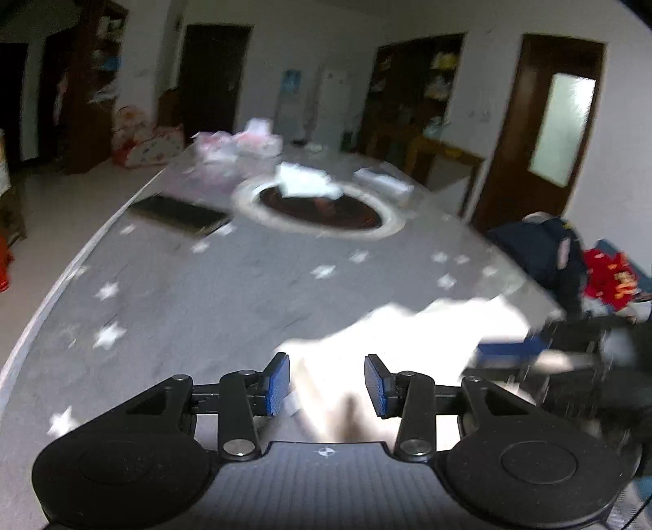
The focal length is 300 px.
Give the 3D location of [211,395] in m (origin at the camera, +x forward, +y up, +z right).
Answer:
(0.089, -0.035, -0.038)

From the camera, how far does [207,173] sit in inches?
22.93

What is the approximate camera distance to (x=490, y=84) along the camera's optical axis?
6.421 ft

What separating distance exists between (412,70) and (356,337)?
13.722ft

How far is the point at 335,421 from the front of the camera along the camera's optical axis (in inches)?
6.93

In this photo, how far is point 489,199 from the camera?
224.5 centimetres

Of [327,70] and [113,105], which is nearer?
[113,105]

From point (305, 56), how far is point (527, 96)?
3.367m

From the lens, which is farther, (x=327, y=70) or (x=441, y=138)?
(x=327, y=70)

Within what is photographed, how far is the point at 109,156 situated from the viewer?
2.782m

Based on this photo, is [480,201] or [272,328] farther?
[480,201]

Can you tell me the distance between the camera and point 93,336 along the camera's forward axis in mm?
191

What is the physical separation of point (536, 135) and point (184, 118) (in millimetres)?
4530

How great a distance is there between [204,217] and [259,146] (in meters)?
0.480

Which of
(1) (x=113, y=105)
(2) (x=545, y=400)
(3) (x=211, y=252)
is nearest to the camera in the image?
(2) (x=545, y=400)

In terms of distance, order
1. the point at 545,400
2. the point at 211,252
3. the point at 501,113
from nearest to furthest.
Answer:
1. the point at 545,400
2. the point at 211,252
3. the point at 501,113

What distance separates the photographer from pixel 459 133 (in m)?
2.451

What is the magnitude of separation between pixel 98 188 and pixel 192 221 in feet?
8.843

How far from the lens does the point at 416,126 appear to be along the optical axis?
3.214 meters

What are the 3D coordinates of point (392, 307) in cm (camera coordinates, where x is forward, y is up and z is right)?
(29.6, -2.0, 6.4)

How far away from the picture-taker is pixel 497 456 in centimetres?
4.9

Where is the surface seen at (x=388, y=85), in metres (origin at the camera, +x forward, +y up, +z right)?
(3.691, 2.960, 0.891)

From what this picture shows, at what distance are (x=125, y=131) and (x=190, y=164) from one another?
3.523m
